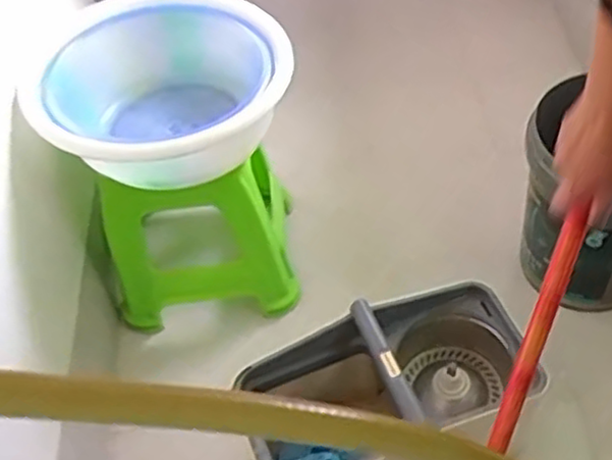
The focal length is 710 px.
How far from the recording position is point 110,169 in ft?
3.588

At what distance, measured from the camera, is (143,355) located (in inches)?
54.19

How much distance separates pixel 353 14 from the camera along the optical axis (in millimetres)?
2218

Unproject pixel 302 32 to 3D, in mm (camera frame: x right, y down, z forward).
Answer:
(3, -541, 2037)

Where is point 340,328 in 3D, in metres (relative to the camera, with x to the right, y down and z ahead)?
(0.055, 0.151, 1.079)

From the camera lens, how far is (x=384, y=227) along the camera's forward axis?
158.8 cm

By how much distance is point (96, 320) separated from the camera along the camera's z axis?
132.5cm

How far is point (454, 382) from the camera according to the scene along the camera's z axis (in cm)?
108.3

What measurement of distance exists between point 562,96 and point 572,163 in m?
0.679

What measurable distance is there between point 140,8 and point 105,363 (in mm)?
605

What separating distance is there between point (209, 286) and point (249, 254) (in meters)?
0.097

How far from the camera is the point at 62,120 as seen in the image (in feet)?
3.939

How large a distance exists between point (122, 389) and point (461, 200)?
138.4 centimetres

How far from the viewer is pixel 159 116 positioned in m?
1.272

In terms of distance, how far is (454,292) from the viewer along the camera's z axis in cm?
113.0

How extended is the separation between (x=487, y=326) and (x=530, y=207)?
287mm

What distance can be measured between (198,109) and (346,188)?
473mm

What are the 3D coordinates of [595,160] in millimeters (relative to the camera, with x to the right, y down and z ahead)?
(240, -58, 566)
